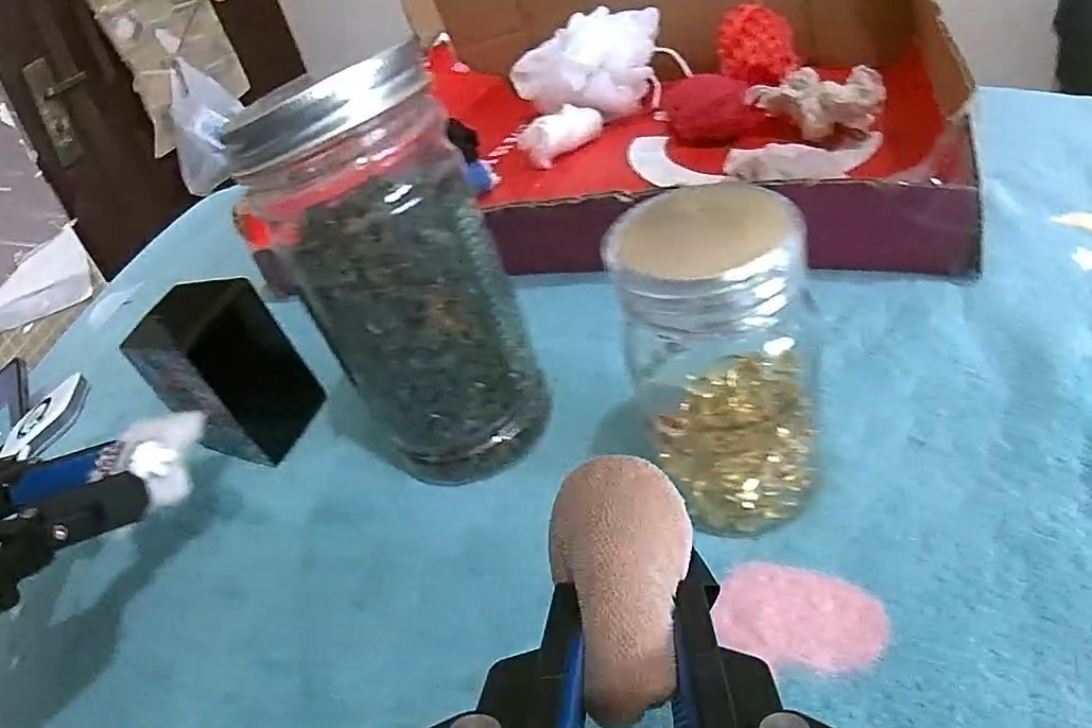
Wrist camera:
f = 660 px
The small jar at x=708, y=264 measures 0.042 m across.
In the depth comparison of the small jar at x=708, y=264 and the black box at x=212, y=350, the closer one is the small jar.
